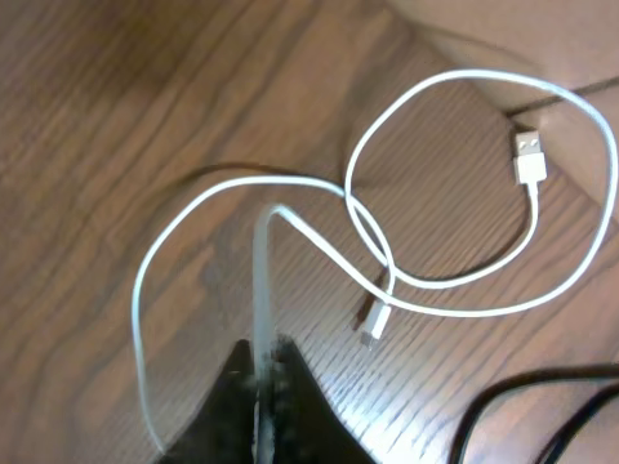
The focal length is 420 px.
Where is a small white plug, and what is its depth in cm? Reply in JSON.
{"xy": [530, 160], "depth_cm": 22.2}
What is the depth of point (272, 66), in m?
0.215
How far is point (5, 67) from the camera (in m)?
0.208
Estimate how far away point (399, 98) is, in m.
0.219
